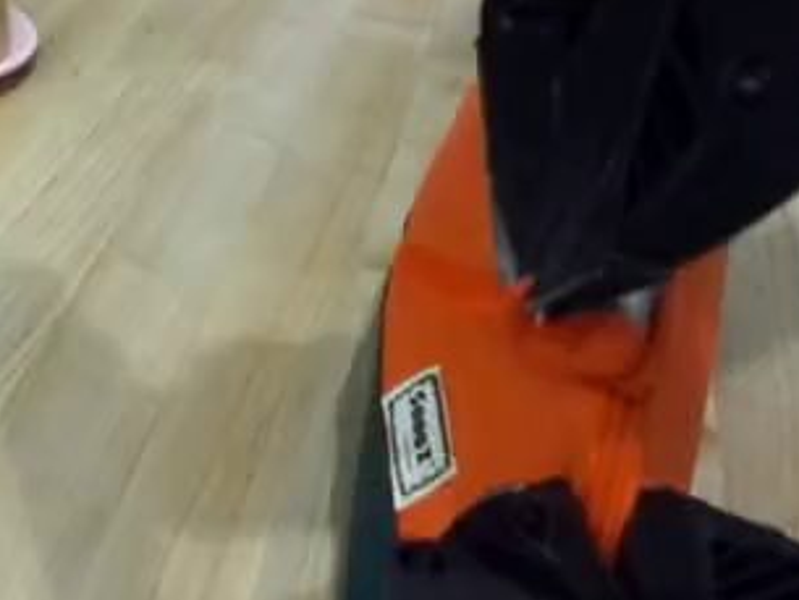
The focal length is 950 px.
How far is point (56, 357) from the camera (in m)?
0.308
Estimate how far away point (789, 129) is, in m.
0.133
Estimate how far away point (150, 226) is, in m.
0.360
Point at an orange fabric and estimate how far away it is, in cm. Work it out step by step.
Position in the image: (436, 305)
Opposite edges: (386, 307), (715, 339)
Apparent size = √((715 − 386)² + (339 − 307)²) = 331 px
True size ≈ 7.9 cm
Depth = focal length × true size ÷ apparent size = 950 × 7.9 ÷ 331 = 22.7 cm
